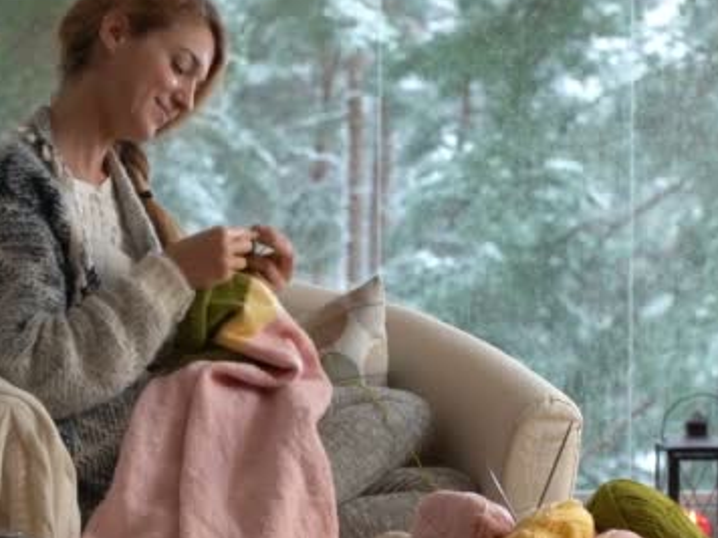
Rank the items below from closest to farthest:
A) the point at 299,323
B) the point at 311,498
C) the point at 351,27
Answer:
1. the point at 311,498
2. the point at 299,323
3. the point at 351,27

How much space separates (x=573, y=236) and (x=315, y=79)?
2.36 feet

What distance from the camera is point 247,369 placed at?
2.58 meters

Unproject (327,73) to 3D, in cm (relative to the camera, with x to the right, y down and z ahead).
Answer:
(-7, -45, 450)

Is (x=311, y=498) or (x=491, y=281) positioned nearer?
(x=311, y=498)

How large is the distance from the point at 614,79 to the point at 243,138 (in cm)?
91

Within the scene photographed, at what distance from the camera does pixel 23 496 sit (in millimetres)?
2213

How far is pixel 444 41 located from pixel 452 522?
2.87 m

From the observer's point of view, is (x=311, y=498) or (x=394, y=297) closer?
(x=311, y=498)

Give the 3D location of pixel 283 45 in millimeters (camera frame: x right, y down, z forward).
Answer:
(-174, -515, 4465)

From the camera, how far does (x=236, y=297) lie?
8.79 feet

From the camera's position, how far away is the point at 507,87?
15.1 ft

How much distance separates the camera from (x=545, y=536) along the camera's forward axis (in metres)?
1.74

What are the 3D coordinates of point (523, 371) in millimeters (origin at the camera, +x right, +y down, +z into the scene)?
(240, 150, 2848)

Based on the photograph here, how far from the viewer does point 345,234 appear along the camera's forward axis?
4.53 metres

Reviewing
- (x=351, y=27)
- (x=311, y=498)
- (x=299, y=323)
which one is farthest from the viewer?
(x=351, y=27)

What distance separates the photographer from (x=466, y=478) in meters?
2.79

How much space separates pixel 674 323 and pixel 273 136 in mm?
1074

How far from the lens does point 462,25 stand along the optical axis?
4573 mm

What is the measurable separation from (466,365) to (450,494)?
1.10 metres

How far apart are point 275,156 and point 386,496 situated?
1.92 m

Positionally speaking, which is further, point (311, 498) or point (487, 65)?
point (487, 65)

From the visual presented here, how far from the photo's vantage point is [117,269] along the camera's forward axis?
274cm
